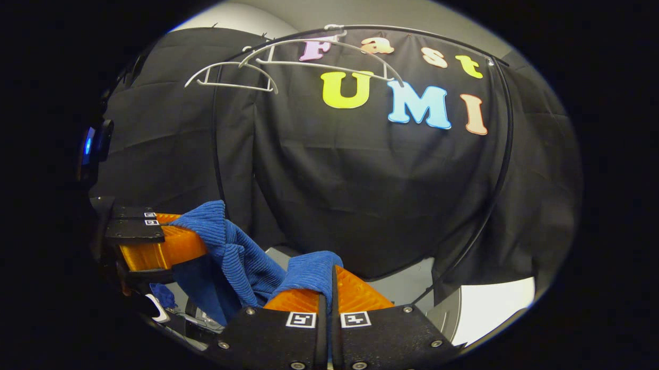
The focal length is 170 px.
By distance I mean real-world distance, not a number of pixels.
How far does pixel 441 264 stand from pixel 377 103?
54.70 inches

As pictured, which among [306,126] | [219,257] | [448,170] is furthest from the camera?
[306,126]

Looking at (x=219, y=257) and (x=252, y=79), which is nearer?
(x=219, y=257)

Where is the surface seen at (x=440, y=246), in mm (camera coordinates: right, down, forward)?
(888, 545, 1060)

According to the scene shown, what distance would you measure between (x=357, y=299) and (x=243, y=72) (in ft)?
5.069

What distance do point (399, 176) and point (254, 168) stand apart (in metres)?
0.945

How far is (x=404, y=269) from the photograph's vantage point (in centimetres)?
110.9

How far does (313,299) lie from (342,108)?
1035 millimetres

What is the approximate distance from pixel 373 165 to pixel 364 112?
36.0 centimetres

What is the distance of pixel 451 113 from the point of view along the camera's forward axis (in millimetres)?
746

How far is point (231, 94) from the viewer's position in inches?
35.79

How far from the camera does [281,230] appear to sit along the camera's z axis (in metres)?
1.155

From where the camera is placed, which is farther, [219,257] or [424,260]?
[424,260]

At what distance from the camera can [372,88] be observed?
0.863 meters

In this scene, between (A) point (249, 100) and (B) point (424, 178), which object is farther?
(A) point (249, 100)

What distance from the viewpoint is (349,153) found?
0.934 m

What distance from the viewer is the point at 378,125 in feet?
2.895

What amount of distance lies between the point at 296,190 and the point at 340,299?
99.3 centimetres

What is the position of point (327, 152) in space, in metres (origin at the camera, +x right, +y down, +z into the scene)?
(-0.010, -0.214, 0.966)

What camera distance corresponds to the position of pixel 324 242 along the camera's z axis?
1.073 meters

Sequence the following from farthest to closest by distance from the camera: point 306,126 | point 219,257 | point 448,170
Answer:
point 306,126 → point 448,170 → point 219,257

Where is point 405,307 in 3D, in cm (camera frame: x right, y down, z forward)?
(4.3, 7.7, 6.4)

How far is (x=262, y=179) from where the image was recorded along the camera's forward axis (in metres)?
1.097
